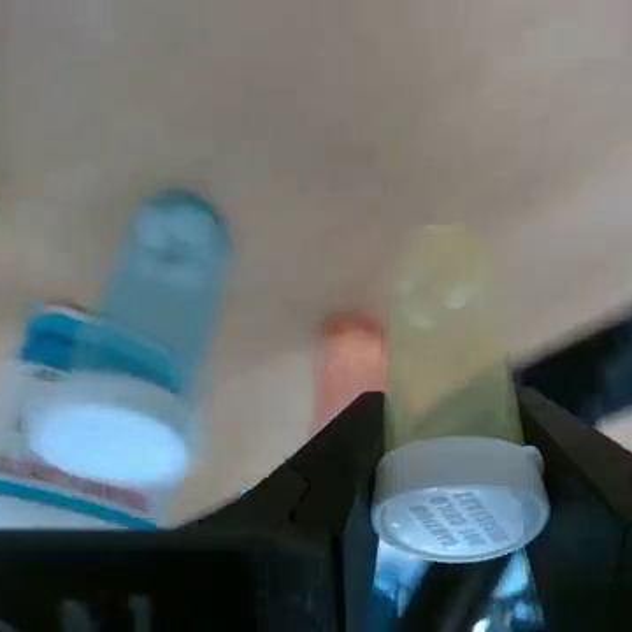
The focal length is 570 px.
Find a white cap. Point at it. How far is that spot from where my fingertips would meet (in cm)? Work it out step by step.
Where the fingertips would meet: at (444, 419), depth ≈ 10.9 cm
White cap: at (460, 501), depth ≈ 8.1 cm
Forward = object depth − fingertip depth = 8.1 − 10.9 = -2.8 cm
Right of the fingertips ≈ 0.0 cm
Down from the fingertips ≈ 0.7 cm
Distance = √(forward² + right² + down²) = √((-2.8)² + 0.0² + 0.7²) = 2.9 cm
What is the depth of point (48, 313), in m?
0.158
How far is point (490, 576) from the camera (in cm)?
19.5
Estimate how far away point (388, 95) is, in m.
0.118
